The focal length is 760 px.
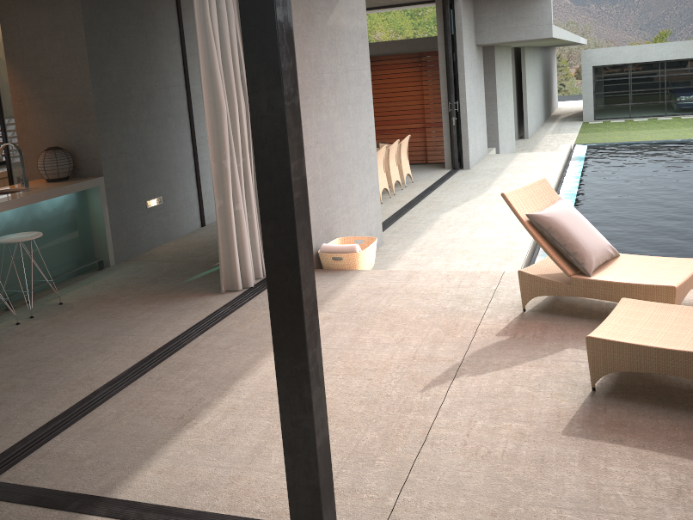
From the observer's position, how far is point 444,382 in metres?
4.28

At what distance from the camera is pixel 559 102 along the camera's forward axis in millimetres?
42457

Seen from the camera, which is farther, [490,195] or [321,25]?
[490,195]

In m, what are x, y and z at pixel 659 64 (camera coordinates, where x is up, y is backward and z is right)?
(7.36, -28.61, 11.81)

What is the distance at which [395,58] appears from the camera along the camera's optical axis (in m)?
18.9

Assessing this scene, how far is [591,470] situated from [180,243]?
5901 millimetres

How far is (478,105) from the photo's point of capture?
15.5m

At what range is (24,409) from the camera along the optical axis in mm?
4278

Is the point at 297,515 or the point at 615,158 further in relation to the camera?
the point at 615,158

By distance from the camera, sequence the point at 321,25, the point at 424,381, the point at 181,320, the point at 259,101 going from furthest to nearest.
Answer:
the point at 321,25, the point at 181,320, the point at 424,381, the point at 259,101

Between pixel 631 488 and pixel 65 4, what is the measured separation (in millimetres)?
6384

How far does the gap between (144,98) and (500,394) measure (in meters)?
5.50

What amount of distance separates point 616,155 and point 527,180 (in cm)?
324

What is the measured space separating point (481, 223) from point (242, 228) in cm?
424

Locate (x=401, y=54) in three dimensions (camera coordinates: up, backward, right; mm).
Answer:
(5158, -18804, 1376)

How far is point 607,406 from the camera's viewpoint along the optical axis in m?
3.86

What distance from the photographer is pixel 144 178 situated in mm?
8025

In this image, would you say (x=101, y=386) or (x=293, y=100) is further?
(x=101, y=386)

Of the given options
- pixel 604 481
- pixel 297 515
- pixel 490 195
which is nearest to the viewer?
pixel 297 515

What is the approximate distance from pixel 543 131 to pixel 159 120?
21.2 m

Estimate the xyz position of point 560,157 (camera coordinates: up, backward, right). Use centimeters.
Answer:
(203, -1508, 422)

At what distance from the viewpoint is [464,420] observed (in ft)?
12.5

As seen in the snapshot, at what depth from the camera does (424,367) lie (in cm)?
450
